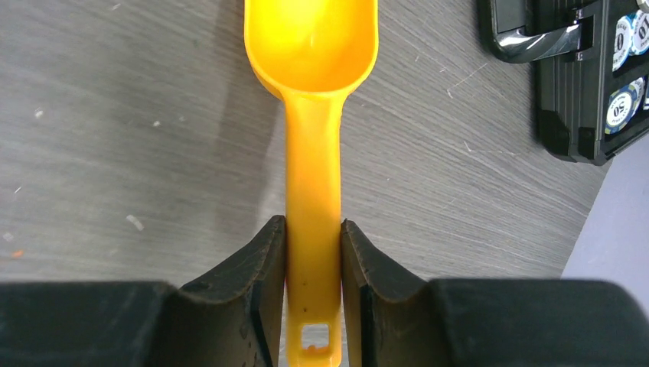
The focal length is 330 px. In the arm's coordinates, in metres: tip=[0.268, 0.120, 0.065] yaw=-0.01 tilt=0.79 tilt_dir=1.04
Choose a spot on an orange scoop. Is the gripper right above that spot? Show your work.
Orange scoop: pixel (310, 46)
Going straight down, the gripper lands at: (273, 200)
Error right in the picture ≈ 0.009 m
Error up in the picture ≈ 0.082 m
Picture right, in the arm's axes = (cos(yaw), sin(yaw)) = (cos(-0.01), sin(-0.01)) = (1.000, -0.010)
Picture up, in the arm's axes = (-sin(yaw), cos(yaw)) = (0.010, 1.000)
Move = error right × picture right + error up × picture up = 0.009 × (1.000, -0.010) + 0.082 × (0.010, 1.000) = (0.010, 0.082) m
Goal = tip + move = (0.268, 0.120) + (0.010, 0.082) = (0.278, 0.202) m
Length of the move = √(0.010² + 0.082²) = 0.083 m
Lined up (within 0.02 m)? 0.083 ≥ 0.02, so no
